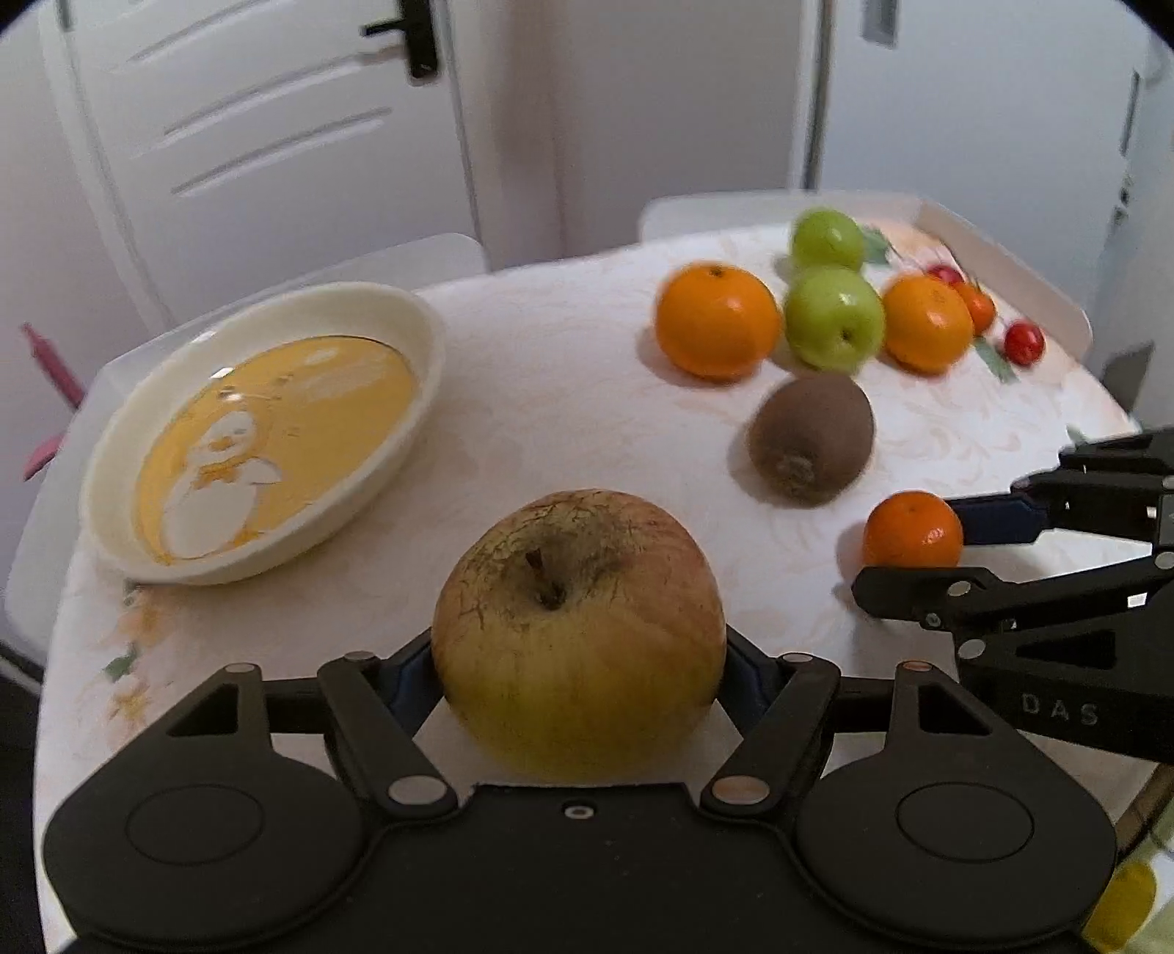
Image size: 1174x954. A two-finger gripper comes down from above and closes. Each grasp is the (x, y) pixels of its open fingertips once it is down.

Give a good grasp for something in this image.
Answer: [[638, 307], [781, 381]]

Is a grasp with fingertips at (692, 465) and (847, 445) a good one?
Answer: No

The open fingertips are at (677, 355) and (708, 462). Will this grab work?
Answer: No

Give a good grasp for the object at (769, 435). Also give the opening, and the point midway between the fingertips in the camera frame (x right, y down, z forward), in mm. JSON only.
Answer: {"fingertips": [[728, 422], [886, 485]], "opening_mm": 71, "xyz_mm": [92, -23, 206]}

